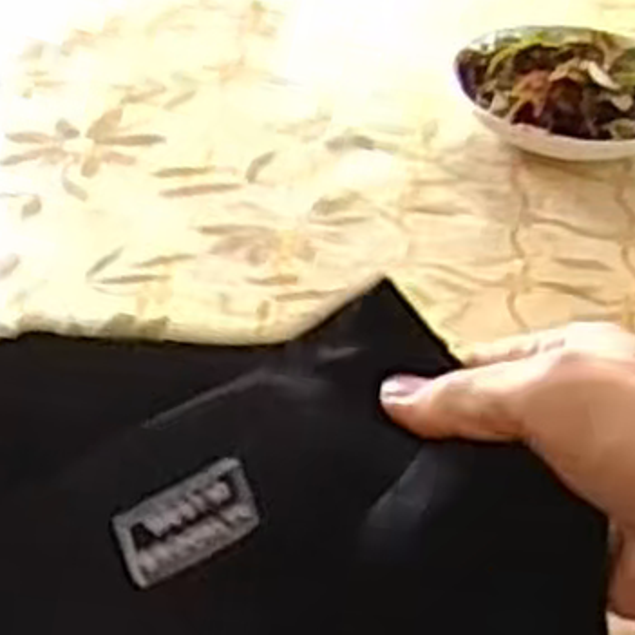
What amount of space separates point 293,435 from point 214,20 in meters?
0.771

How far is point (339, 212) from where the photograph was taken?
1.021m

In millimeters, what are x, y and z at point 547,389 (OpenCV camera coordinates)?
(58, 18, 343)

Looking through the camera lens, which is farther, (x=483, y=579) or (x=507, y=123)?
(x=507, y=123)

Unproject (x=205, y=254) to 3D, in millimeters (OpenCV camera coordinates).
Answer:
(-79, -44, 974)

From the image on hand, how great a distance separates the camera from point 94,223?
3.282 feet

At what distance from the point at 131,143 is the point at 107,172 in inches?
1.97

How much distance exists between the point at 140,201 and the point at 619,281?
0.356m

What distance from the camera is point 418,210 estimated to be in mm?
1028

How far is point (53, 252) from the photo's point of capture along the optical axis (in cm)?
96.6

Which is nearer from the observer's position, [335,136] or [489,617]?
[489,617]

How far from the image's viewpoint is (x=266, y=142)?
1.108 m

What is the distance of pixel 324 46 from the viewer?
1.259 meters

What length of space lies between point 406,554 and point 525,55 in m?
0.657

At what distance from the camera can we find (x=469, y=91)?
44.48 inches

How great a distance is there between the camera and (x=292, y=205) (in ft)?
3.373

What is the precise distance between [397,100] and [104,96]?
246 mm

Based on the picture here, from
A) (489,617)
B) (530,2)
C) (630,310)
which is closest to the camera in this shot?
(489,617)

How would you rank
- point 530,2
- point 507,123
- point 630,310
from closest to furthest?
point 630,310 → point 507,123 → point 530,2

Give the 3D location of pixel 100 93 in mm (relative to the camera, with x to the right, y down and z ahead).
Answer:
(-178, -183, 1153)

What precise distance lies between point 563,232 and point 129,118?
363 millimetres

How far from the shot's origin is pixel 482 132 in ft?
3.645
